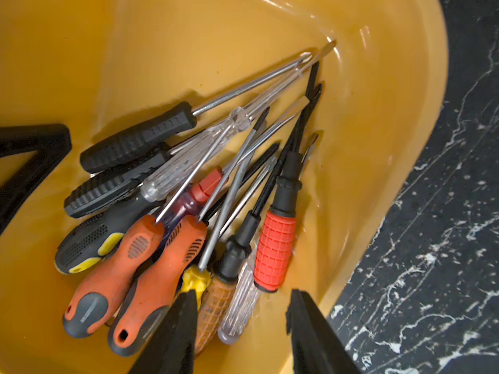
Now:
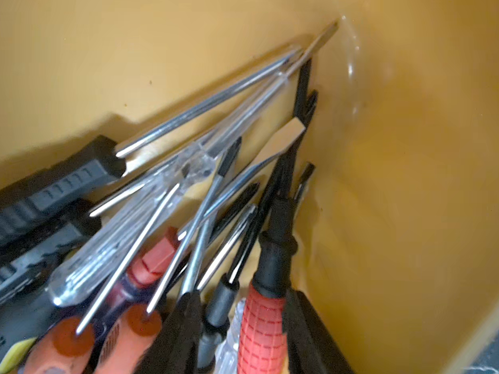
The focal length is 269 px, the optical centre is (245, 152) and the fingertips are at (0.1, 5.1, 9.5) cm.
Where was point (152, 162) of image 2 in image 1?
[210, 123]
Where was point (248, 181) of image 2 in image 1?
[272, 136]
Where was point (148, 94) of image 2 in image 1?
[215, 79]
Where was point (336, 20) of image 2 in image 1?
[334, 40]
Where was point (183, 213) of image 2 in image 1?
[226, 159]
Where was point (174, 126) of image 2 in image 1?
[227, 98]
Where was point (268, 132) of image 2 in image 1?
[286, 106]
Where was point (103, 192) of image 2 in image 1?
[177, 140]
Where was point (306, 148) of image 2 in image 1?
[312, 122]
